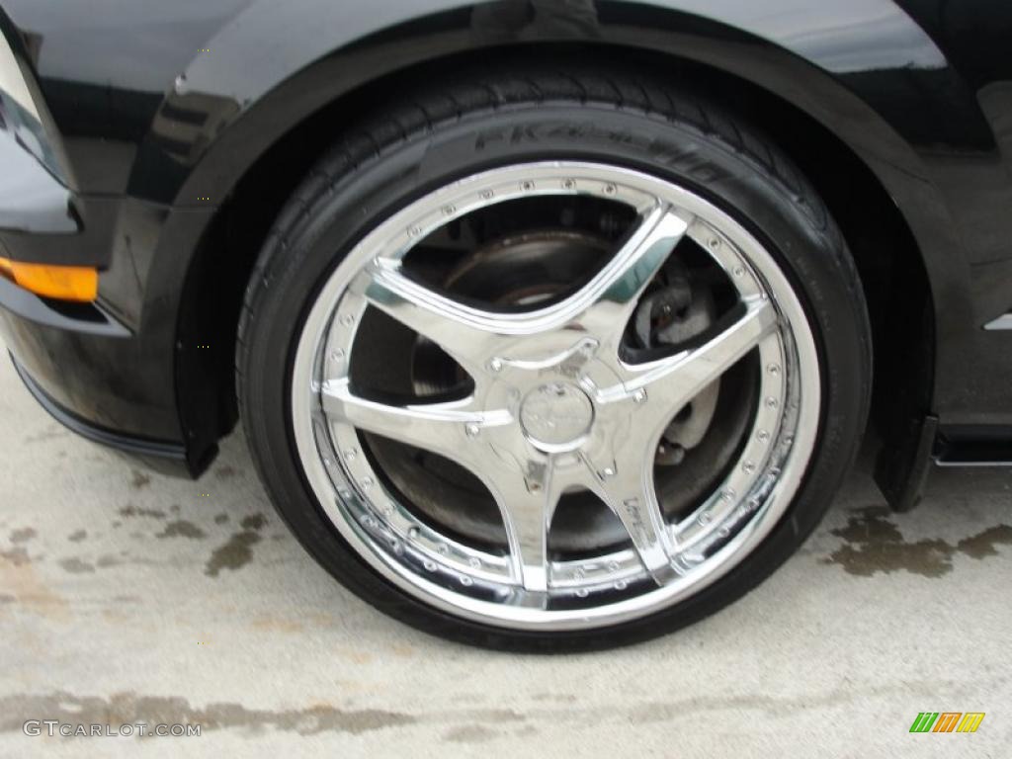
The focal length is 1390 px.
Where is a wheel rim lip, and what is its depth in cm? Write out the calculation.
Position in the image: (526, 185)
Edges: (295, 428), (817, 364)
Size in pixels = sqrt((817 - 295)^2 + (428 - 364)^2) = 526 px
Actual size ≈ 54.3 cm
Distance = focal length * actual size / size in pixels = 1390 * 54.3 / 526 = 143.5 cm
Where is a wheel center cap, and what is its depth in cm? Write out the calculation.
Position in the image: (556, 416)
Edges: (520, 421), (593, 410)
Size in pixels = sqrt((593 - 520)^2 + (421 - 410)^2) = 74 px
Actual size ≈ 7.7 cm
Distance = focal length * actual size / size in pixels = 1390 * 7.7 / 74 = 144.6 cm
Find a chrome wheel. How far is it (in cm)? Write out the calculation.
Position in the image: (562, 405)
Edges: (295, 433), (817, 373)
Size in pixels = sqrt((817 - 295)^2 + (433 - 373)^2) = 525 px
Actual size ≈ 55.7 cm
Distance = focal length * actual size / size in pixels = 1390 * 55.7 / 525 = 147.5 cm
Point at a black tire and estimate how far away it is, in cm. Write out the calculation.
Position in the image: (515, 138)
Edges: (247, 300), (854, 270)
Size in pixels = sqrt((854 - 247)^2 + (300 - 270)^2) = 608 px
Actual size ≈ 59.3 cm
Distance = focal length * actual size / size in pixels = 1390 * 59.3 / 608 = 135.6 cm
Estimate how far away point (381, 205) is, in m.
1.342
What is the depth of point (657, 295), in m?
1.511
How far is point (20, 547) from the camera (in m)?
1.741
